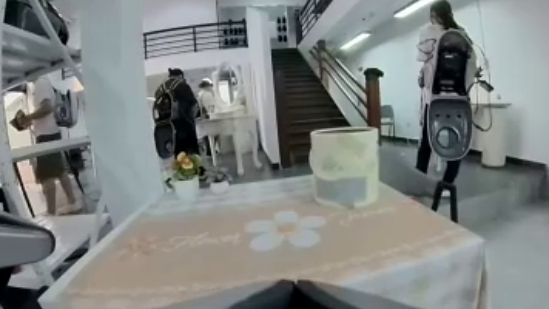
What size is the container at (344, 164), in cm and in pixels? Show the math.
Actual size ≈ 18.8 cm
Edges: (343, 127), (343, 206)
Size in pixels = 206 - 127 = 79 px
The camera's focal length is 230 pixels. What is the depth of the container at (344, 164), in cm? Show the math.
Distance from the camera = focal length × actual size / size in pixels = 230 × 18.8 / 79 = 54.7 cm
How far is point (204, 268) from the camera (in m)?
0.36
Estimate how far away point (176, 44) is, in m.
5.33
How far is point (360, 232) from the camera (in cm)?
44.2
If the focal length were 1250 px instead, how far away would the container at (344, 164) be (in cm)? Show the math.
Distance from the camera = focal length × actual size / size in pixels = 1250 × 18.8 / 79 = 297.5 cm
